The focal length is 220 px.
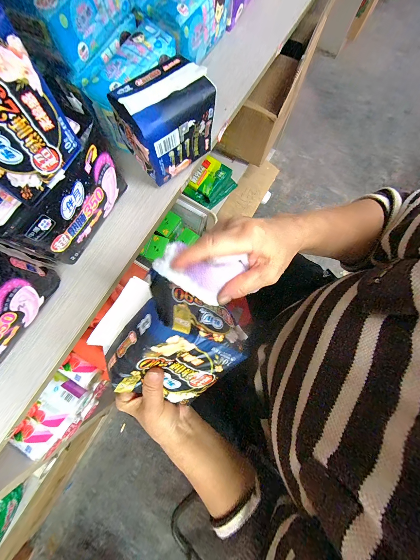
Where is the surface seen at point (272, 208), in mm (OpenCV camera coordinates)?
(331, -378, 1186)

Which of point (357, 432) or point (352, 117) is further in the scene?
point (352, 117)

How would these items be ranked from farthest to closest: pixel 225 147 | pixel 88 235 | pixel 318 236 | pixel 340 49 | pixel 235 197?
pixel 340 49 → pixel 235 197 → pixel 225 147 → pixel 88 235 → pixel 318 236

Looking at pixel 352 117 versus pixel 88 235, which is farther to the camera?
pixel 352 117

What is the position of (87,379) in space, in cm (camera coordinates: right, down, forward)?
(-26.0, 21.3, 47.5)

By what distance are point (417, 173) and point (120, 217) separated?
1599 millimetres

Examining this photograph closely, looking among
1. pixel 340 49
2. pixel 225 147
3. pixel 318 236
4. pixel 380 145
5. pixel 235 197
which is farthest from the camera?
pixel 340 49

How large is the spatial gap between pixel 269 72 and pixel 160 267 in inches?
26.48

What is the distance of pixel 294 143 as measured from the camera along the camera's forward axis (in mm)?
1281

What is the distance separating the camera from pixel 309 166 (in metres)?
1.266

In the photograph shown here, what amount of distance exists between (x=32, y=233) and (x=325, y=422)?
1.137 feet

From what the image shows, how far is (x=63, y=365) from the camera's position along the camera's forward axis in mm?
481

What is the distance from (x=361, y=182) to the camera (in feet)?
4.058

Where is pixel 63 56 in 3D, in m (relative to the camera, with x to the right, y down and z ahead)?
(-0.180, -0.275, 0.274)

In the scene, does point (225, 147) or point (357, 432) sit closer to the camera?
point (357, 432)

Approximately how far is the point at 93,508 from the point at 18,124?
4.012ft

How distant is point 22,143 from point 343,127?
1.731 m

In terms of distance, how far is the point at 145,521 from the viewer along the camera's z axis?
0.847 metres

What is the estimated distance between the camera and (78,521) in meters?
0.816

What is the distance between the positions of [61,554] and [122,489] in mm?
252

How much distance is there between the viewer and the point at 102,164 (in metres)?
0.287

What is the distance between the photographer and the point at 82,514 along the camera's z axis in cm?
82.7

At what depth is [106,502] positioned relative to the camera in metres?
0.856
